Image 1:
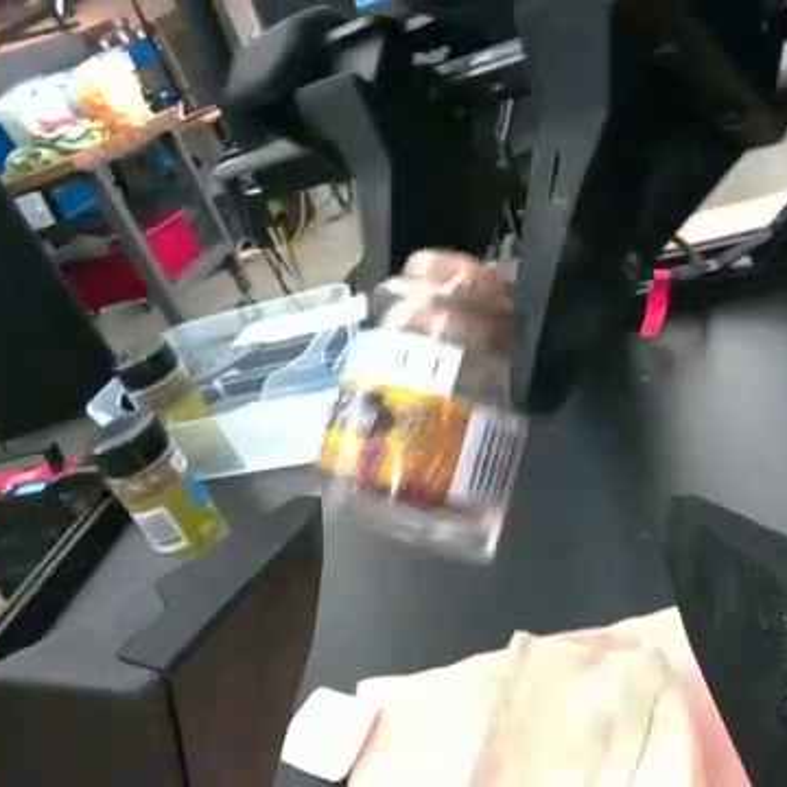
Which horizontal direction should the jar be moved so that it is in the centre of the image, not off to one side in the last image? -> right
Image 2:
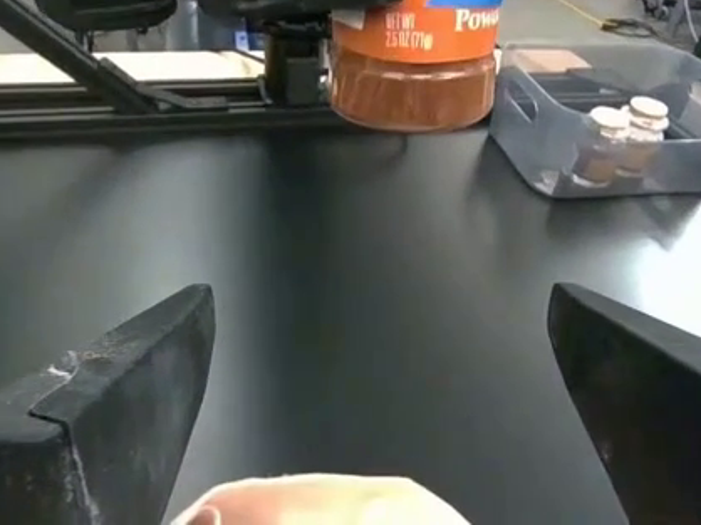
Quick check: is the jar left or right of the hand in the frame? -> right
